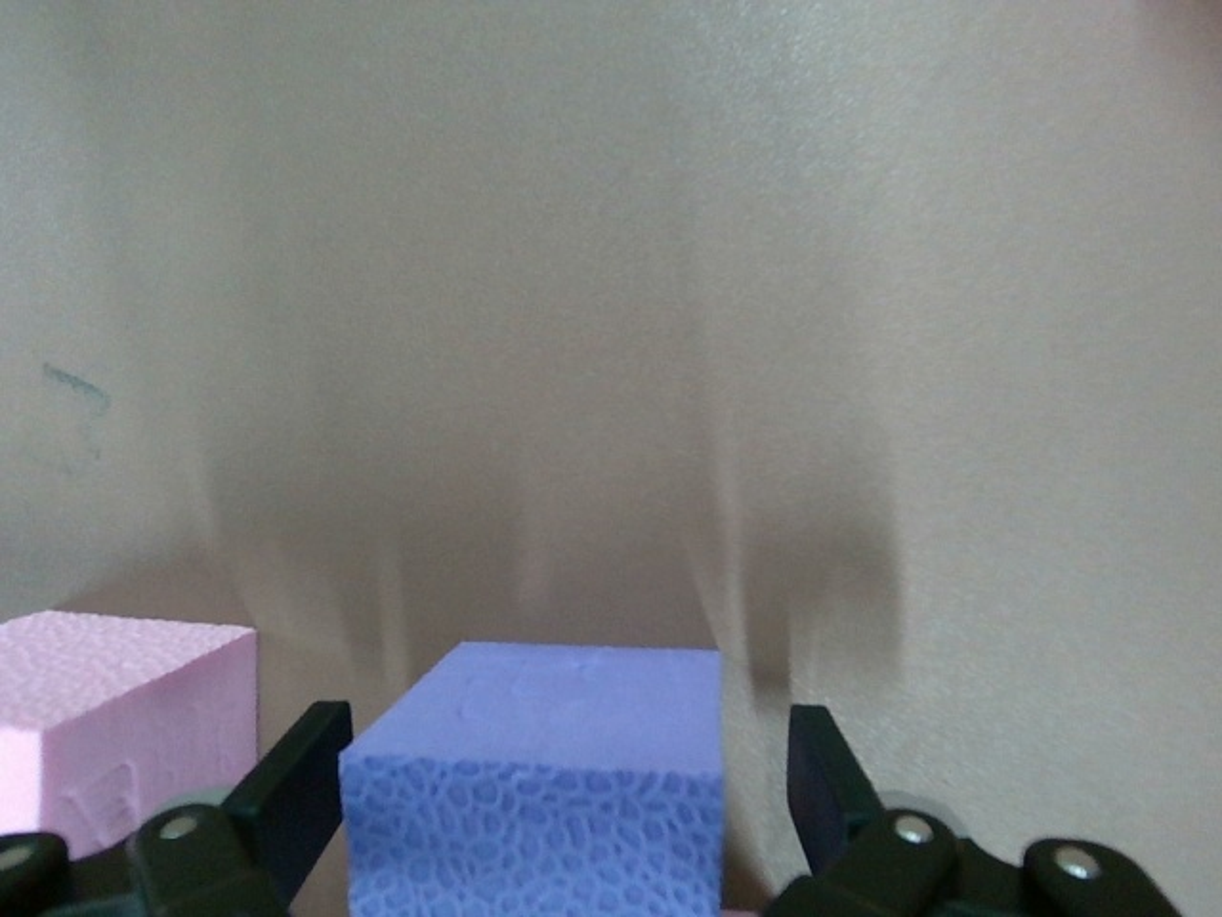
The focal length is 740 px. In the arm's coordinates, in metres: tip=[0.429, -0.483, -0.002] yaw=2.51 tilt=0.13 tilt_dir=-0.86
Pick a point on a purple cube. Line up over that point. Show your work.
Purple cube: at (543, 784)
Going straight down, the gripper lands at: (570, 746)
Error right in the picture ≈ 0.007 m, after correcting for the viewing angle (in raw pixels, the point is left of the landing spot)
Error up in the picture ≈ 0.018 m, after correcting for the viewing angle (in raw pixels, the point is below the landing spot)
Picture right, in the arm's axes = (cos(yaw), sin(yaw)) = (cos(2.51), sin(2.51)) = (-0.807, 0.590)
Picture up, in the arm's axes = (-sin(yaw), cos(yaw)) = (-0.590, -0.807)
Move = error right × picture right + error up × picture up = 0.007 × (-0.807, 0.590) + 0.018 × (-0.590, -0.807) = (-0.016, -0.010) m
Goal = tip + move = (0.429, -0.483) + (-0.016, -0.010) = (0.413, -0.493) m
Distance to move = √((-0.016)² + (-0.010)²) = 0.019 m
Lined up before the move (within 0.02 m)? 0.019 < 0.02, so yes
